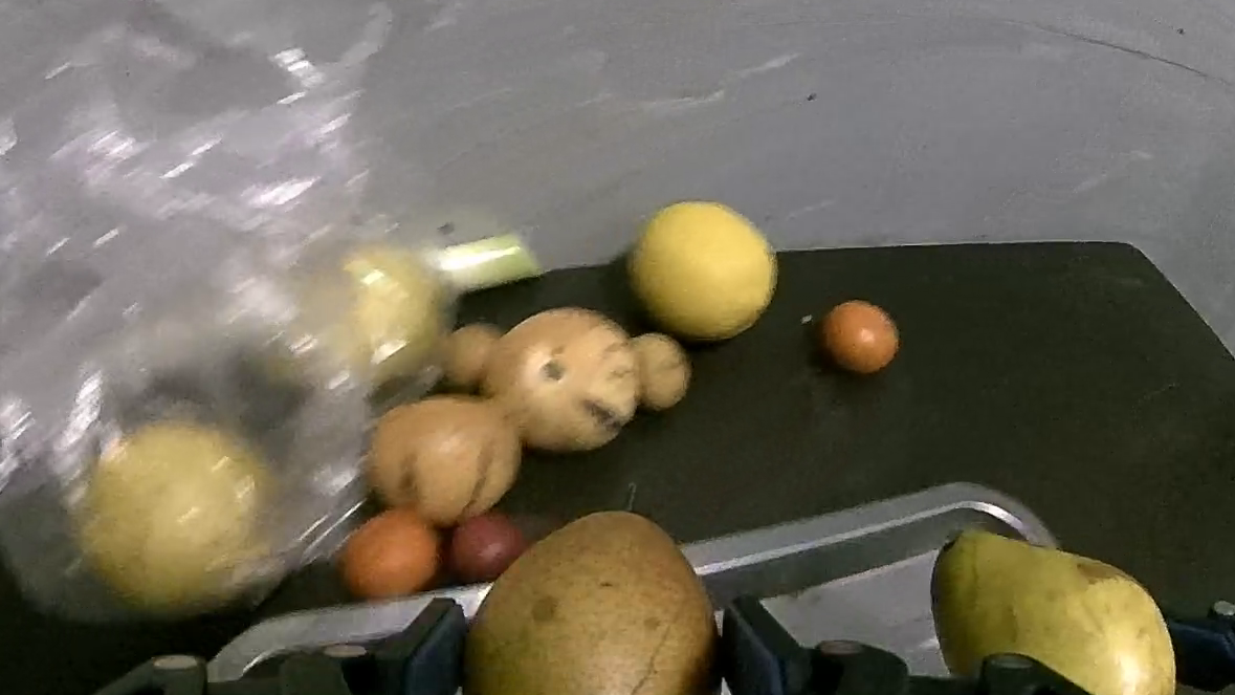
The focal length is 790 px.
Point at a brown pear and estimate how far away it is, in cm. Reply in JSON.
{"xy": [593, 661], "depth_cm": 11.6}
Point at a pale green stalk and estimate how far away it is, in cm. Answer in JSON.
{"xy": [483, 258], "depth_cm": 32.2}
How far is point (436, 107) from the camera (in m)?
0.27
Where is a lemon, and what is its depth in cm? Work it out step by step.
Pixel: (700, 270)
Endpoints: (642, 231), (761, 314)
Span in the image = √((761 - 642)² + (314 - 231)²) = 145 px
Physical span ≈ 5.7 cm
Depth = focal length · physical span / span in the image = 790 · 5.7 / 145 = 31.1 cm
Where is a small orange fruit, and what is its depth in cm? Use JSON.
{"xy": [391, 554], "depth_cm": 22.6}
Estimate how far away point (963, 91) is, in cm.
33.0
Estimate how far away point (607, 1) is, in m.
0.26
